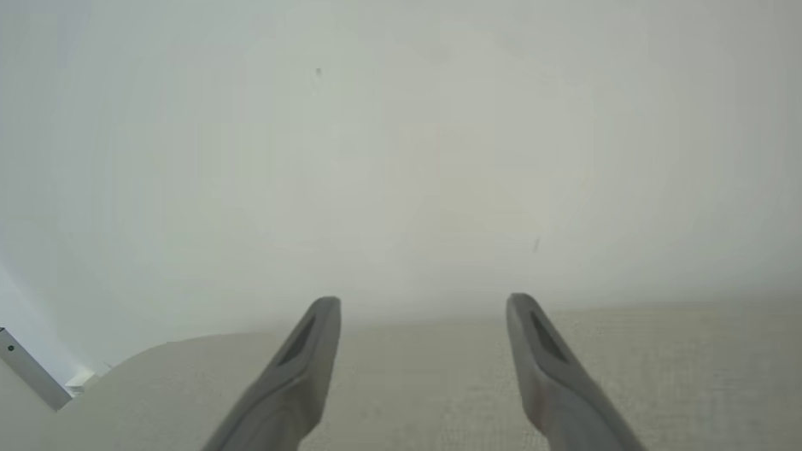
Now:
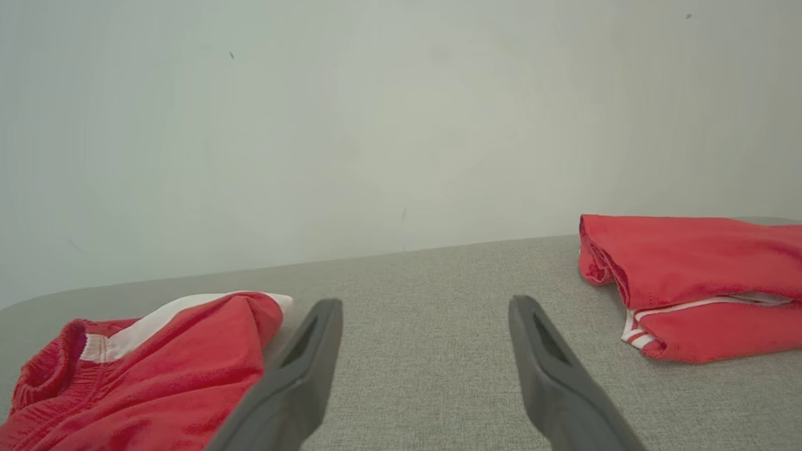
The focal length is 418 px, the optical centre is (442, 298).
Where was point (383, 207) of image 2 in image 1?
[510, 242]
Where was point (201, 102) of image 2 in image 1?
[294, 136]
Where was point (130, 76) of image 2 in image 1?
[220, 116]
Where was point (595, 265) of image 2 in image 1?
out of view
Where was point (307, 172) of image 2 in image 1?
[417, 206]
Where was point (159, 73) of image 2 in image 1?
[247, 108]
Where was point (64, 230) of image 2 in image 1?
[183, 276]
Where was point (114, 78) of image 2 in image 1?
[205, 119]
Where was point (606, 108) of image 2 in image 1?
out of view
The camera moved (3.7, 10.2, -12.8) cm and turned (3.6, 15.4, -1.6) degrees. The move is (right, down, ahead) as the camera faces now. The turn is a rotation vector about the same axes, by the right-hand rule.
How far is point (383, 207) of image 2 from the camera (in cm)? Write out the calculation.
Same point in image 1: (510, 242)
Lens distortion: small
Corrected for the turn = (510, 242) rotated by (-3.6, -15.4, 1.6) degrees = (398, 269)
Shift in y = 269 - 207 = 62 px
Pixels from centre = 269 - 298 = -29 px
Depth = (focal length * move down - pixels from centre * move ahead) / shift = (418 * 10.2 - (-29) * (-12.8)) / 62 = (4263.6 - 371.2) / 62 = 3892.4 / 62 = 62.8 cm
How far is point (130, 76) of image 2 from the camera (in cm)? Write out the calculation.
Same point in image 1: (220, 116)
Lens distortion: too large to triangulate
Depth: about 56.0 cm
